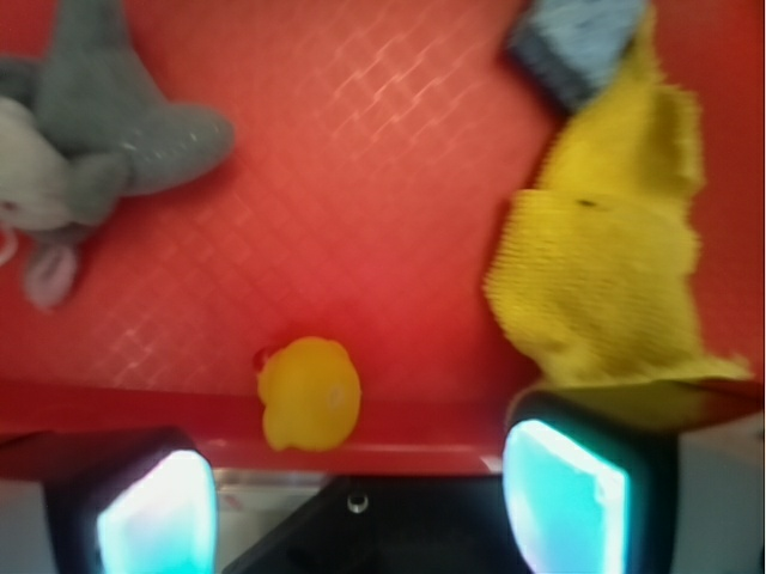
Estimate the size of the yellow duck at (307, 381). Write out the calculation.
Real span ≈ 3.2 cm
Edge pixels: (302, 338), (317, 450)
Span in the image = sqrt((317 - 302)^2 + (450 - 338)^2) = 113 px
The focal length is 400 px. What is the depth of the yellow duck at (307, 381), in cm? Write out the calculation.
Depth = focal length * real span / span in the image = 400 * 3.2 / 113 = 11.3 cm
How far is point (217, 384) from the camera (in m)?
0.131
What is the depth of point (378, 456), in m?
0.122
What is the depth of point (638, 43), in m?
0.100
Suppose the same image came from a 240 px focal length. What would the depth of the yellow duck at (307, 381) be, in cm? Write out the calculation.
Depth = focal length * real span / span in the image = 240 * 3.2 / 113 = 6.8 cm
